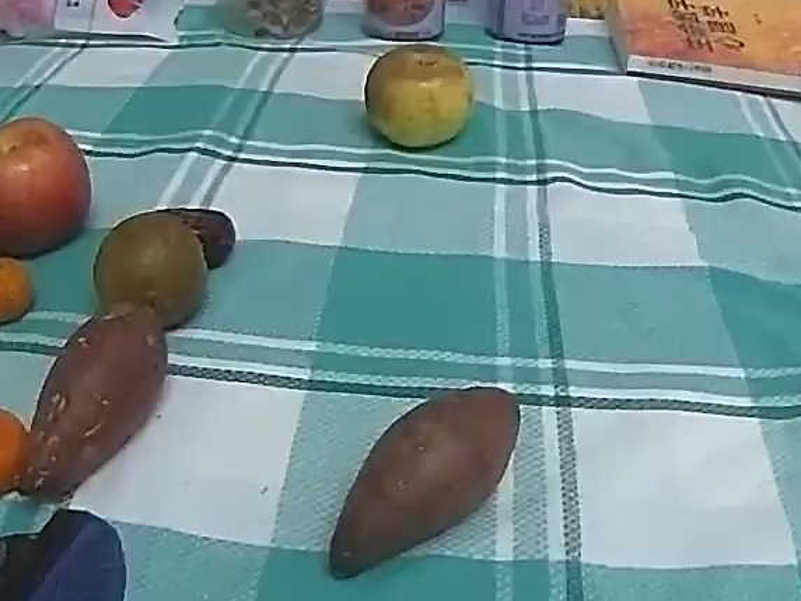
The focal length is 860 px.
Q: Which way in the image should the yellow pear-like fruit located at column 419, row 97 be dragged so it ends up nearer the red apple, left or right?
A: left
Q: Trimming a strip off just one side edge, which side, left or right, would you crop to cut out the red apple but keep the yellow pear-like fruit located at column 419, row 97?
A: left
